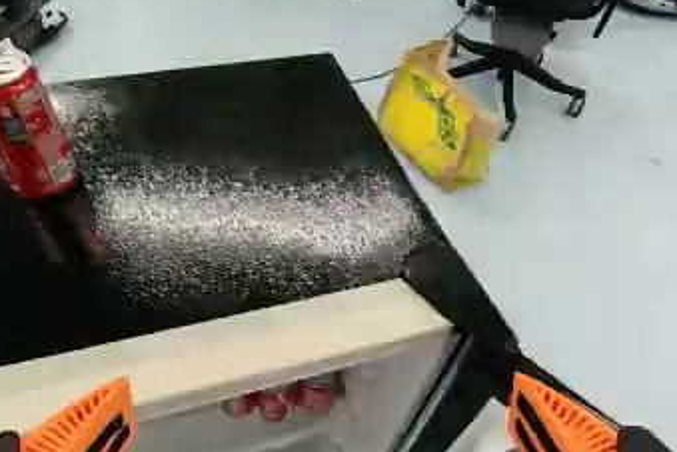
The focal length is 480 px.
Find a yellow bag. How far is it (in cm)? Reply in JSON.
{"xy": [428, 117], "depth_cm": 160.1}
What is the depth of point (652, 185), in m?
1.718
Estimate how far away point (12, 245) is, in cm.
36.9
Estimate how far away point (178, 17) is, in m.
2.234
